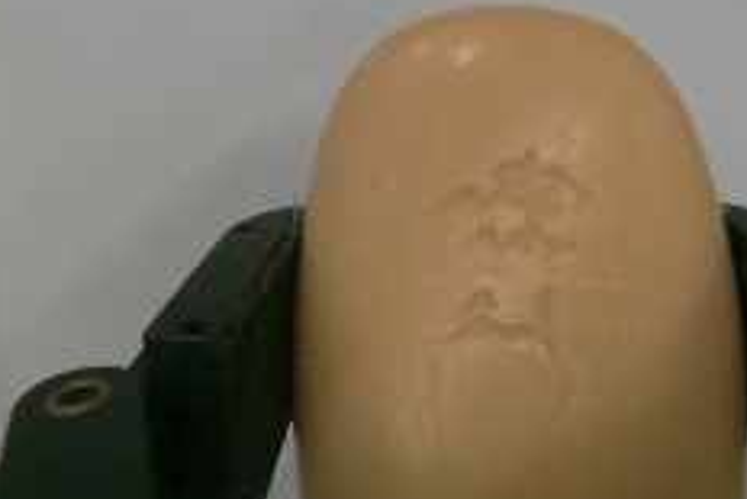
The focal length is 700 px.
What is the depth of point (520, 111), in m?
0.084
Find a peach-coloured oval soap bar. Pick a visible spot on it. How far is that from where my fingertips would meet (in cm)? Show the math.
Where the fingertips would meet: pixel (494, 262), depth ≈ 11.4 cm
Peach-coloured oval soap bar: pixel (523, 394), depth ≈ 7.2 cm
Forward = object depth − fingertip depth = 7.2 − 11.4 = -4.2 cm
Right of the fingertips ≈ -0.1 cm
Down from the fingertips ≈ 1.1 cm
Straight-line distance = √(forward² + right² + down²) = √((-4.2)² + (-0.1)² + 1.1²) = 4.3 cm
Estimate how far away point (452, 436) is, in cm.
7.1
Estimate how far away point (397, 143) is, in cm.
8.4
